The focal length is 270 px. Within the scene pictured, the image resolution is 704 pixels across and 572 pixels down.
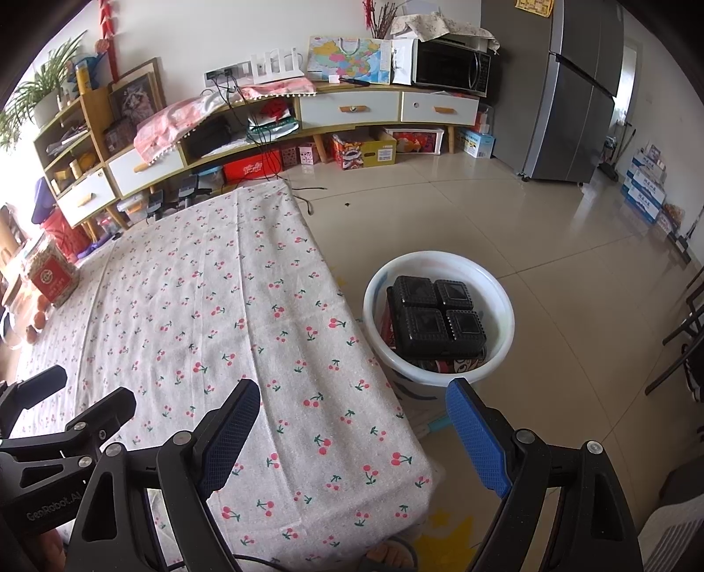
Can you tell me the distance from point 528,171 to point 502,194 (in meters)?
0.349

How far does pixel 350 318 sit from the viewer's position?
11.56 inches

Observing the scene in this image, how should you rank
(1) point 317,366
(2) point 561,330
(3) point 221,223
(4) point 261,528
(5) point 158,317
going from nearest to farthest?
(4) point 261,528 < (1) point 317,366 < (5) point 158,317 < (3) point 221,223 < (2) point 561,330

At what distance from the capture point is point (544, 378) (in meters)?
0.558

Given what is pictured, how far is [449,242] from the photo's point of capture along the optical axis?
846mm

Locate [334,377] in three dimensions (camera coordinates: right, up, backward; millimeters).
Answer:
(-19, -65, -254)

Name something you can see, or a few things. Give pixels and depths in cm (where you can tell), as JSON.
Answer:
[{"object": "black four-compartment plastic tray", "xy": [433, 317], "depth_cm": 30.5}, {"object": "fridge", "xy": [581, 87]}, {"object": "dark chair", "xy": [691, 320]}, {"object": "white round basin", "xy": [501, 303], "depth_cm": 31.4}]

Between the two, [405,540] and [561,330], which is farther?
[561,330]

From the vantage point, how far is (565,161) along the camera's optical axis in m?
1.080

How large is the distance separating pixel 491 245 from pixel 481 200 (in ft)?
1.032

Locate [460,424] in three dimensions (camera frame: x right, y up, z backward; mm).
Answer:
(41, -44, -93)

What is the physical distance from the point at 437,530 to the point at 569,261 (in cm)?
102.2

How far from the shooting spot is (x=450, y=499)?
0.422 m

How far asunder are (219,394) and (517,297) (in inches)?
31.20

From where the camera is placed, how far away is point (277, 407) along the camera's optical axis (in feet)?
0.753

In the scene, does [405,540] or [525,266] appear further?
[525,266]

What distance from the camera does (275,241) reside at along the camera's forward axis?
37.2cm

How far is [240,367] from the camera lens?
25.4 centimetres
